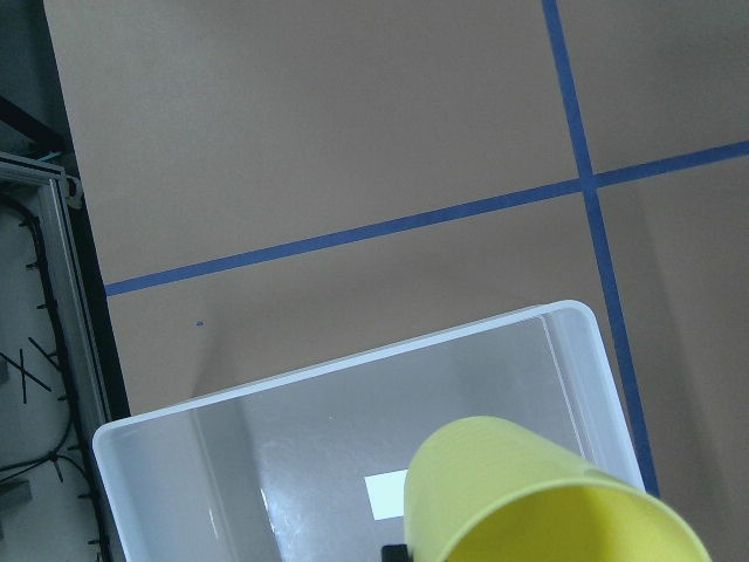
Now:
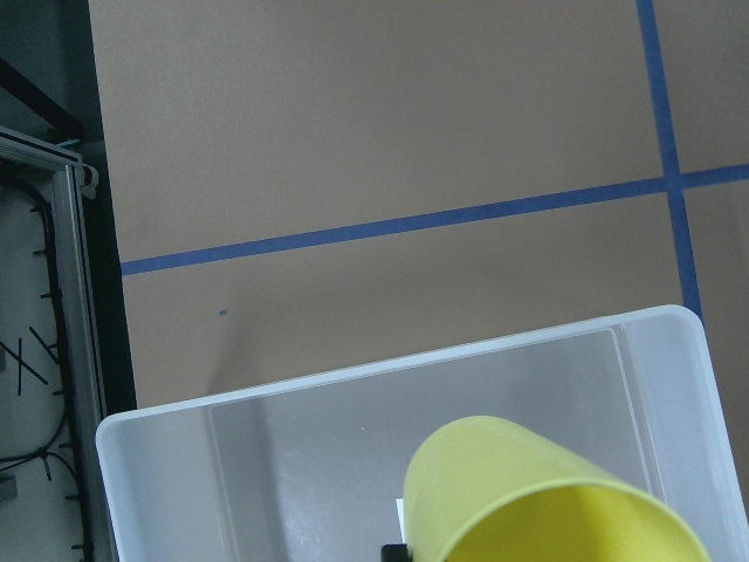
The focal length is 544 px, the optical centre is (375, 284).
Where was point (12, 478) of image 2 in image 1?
[25, 482]
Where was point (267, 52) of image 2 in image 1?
[220, 85]
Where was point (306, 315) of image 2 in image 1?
[273, 321]
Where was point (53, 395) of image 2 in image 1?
[57, 401]
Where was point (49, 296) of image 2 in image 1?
[45, 307]
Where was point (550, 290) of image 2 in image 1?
[486, 286]
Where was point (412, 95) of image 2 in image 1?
[353, 117]
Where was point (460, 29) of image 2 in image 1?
[392, 55]
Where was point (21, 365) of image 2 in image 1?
[24, 375]
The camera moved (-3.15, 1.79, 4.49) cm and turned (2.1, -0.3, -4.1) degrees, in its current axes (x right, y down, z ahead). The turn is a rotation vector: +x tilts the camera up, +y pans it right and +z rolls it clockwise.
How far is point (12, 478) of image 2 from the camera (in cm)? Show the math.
In image 1: (25, 482)
Lens distortion: small
With the camera's turn undone = (25, 482) rotated by (-2.1, 0.3, 4.1) degrees = (10, 478)
Disparity in x = 10 − 12 = -2 px, too small to triangulate
Depth by eye ≈ 126.1 cm
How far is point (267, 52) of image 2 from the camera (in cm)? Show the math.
In image 1: (220, 85)
Lens distortion: small
With the camera's turn undone = (220, 85) rotated by (-2.1, 0.3, 4.1) degrees = (239, 97)
Disparity in y = 97 − 52 = 45 px
Pixels from centre = 97 − 284 = -187 px
Depth = (focal length × move down − pixels from centre × move ahead) / disparity = (544 × 1.79 − (-187) × 4.49) / 45 = (973.76 − (-839.63)) / 45 = 1813.39 / 45 = 40.3 cm
